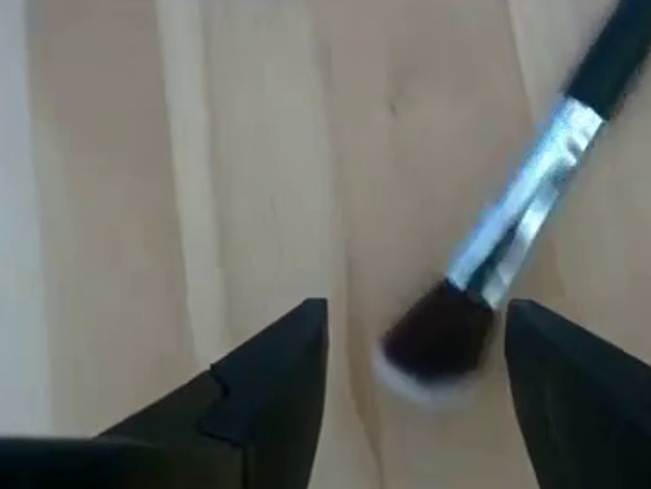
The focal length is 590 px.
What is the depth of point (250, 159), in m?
0.155
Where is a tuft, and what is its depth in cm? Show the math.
Pixel: (429, 342)
Endpoints: (406, 397), (464, 292)
Apparent size = √((464 - 406)² + (397 - 292)²) = 120 px
True size ≈ 2.8 cm
Depth = focal length · true size / apparent size = 590 · 2.8 / 120 = 13.8 cm
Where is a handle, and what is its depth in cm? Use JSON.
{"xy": [650, 0], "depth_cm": 12.6}
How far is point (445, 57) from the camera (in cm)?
14.2
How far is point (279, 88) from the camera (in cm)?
15.4
